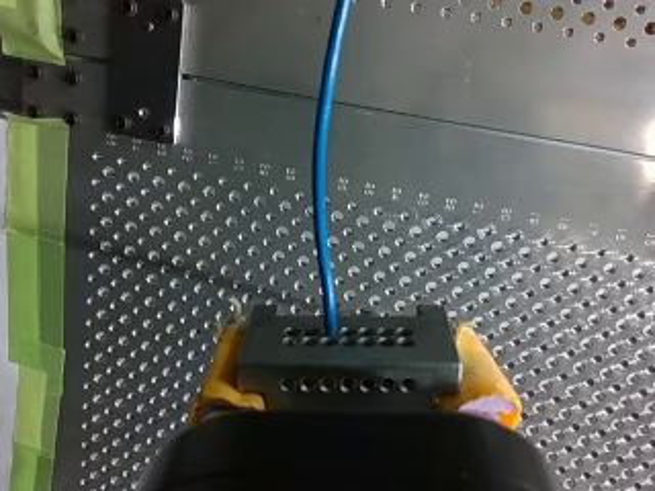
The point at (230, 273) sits 487 millimeters from the camera.
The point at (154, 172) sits 475 millimeters from the camera.
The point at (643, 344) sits 450 millimeters from the camera.
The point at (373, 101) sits 435 millimeters from the camera.
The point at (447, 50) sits 419 millimeters from the camera.
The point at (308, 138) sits 450 millimeters from the camera.
